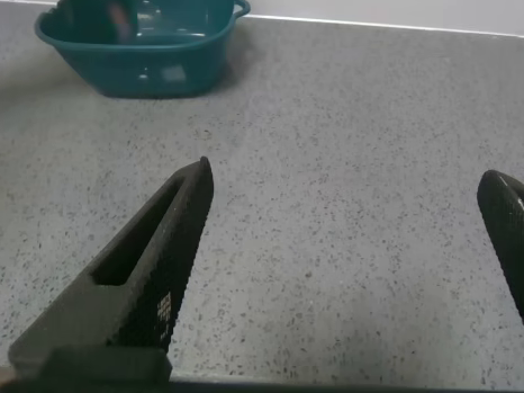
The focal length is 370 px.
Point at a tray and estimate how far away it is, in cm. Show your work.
Pixel: (142, 55)
Opposite edges: (46, 43), (226, 43)
Span in the image = 226 - 46 = 180 px
Physical span ≈ 17.2 cm
Depth = focal length × physical span / span in the image = 370 × 17.2 / 180 = 35.4 cm
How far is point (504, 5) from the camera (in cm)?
54.4
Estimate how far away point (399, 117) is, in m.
0.42
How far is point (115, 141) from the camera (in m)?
0.38
